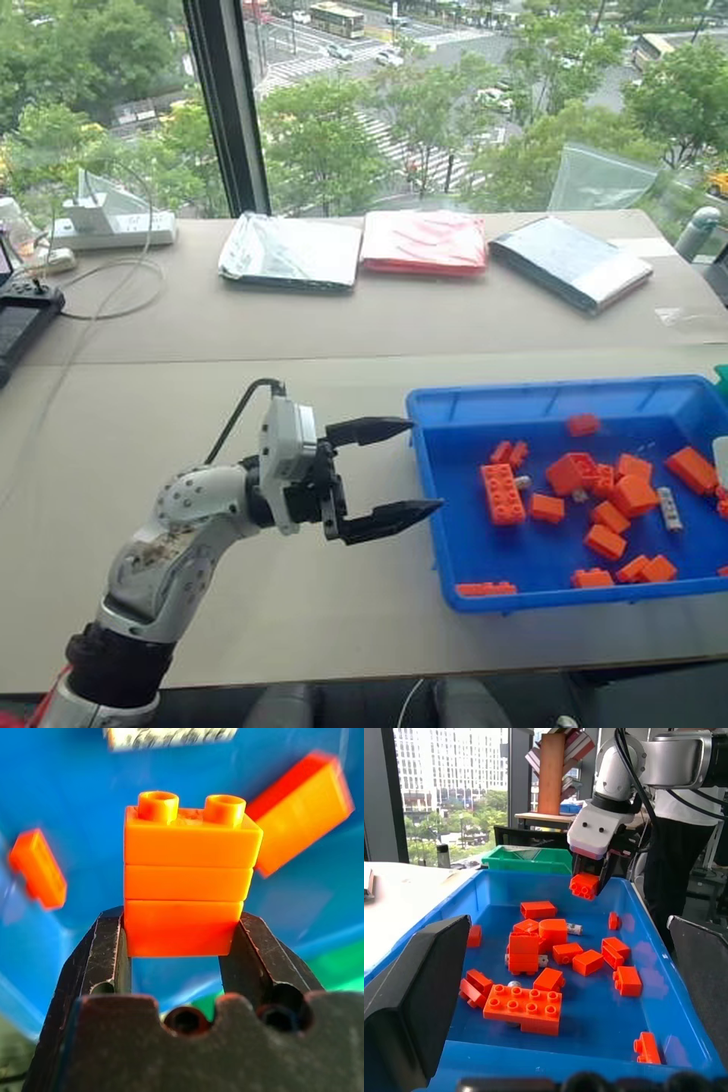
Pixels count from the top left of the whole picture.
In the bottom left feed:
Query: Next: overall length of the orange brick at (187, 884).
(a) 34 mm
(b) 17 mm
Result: a
